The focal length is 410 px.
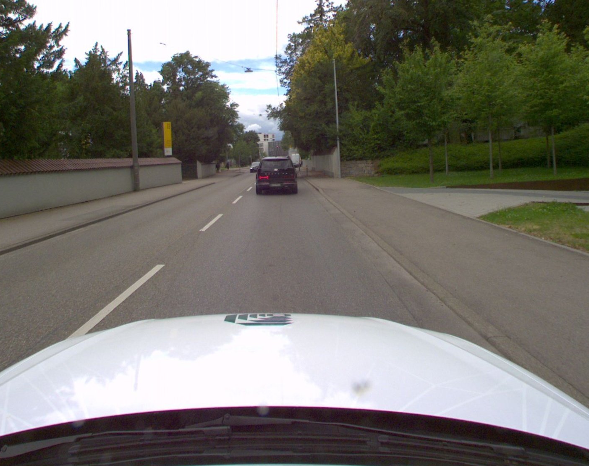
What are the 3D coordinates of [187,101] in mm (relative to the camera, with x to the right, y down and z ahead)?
(-14017, -16806, 50010)

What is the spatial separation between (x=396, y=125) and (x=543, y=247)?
2220cm

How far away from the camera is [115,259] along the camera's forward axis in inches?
260

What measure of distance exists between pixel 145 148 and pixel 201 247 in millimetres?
21064

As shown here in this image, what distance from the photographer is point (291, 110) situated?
30.5 metres

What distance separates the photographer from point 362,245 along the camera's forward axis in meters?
7.58

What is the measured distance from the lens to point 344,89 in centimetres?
2950

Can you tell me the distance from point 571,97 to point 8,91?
75.8ft

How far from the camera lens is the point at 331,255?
680cm

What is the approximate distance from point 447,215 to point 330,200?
5859 millimetres

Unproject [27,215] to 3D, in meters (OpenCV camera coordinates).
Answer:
(-8.99, -0.53, 12.97)

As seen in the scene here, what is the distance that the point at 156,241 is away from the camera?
7.96 m

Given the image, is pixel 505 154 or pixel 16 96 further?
pixel 505 154

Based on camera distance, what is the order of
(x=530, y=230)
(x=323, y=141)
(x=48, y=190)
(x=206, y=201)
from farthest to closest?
(x=323, y=141) > (x=206, y=201) > (x=48, y=190) > (x=530, y=230)

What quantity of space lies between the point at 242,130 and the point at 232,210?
66.0 meters

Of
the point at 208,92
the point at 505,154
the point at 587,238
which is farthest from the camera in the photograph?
the point at 208,92

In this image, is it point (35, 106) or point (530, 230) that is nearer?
point (530, 230)

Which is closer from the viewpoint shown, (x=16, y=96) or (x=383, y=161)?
(x=16, y=96)

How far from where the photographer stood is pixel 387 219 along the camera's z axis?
33.6 ft

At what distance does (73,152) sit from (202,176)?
20276mm

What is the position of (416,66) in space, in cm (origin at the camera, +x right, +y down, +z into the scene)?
(535, -720, 1758)

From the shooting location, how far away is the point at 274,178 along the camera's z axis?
57.2 ft

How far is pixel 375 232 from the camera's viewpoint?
8.67 meters
